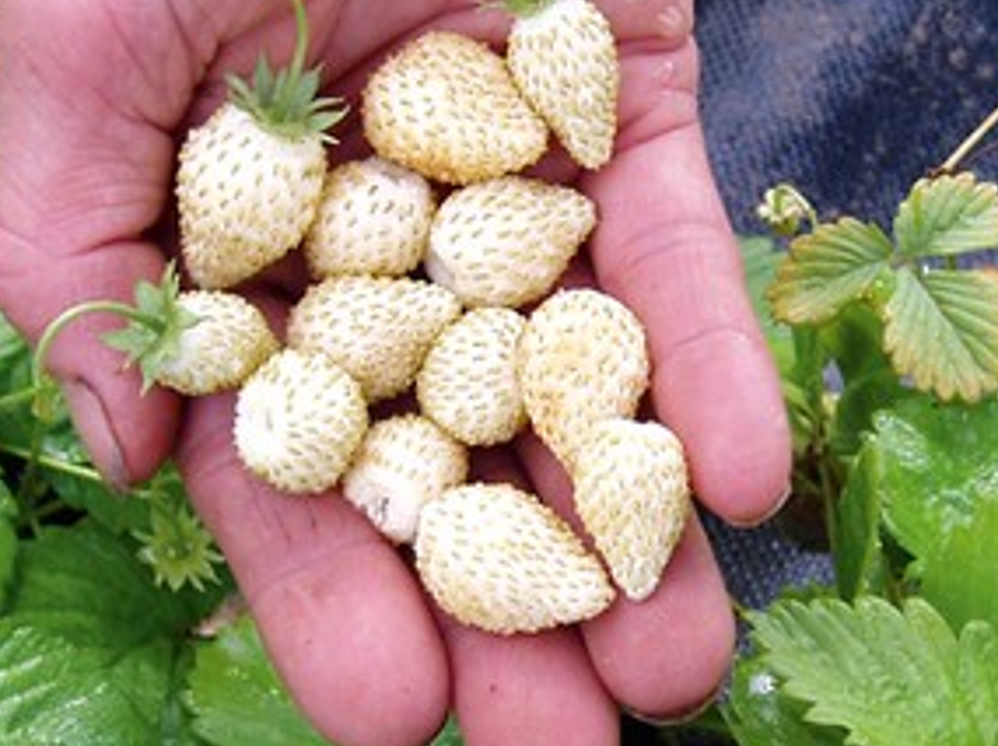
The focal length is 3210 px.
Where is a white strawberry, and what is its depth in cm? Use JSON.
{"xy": [253, 166], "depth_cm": 36.6}
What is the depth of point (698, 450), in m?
0.360
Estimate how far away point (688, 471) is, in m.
0.360
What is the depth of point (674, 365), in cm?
36.9
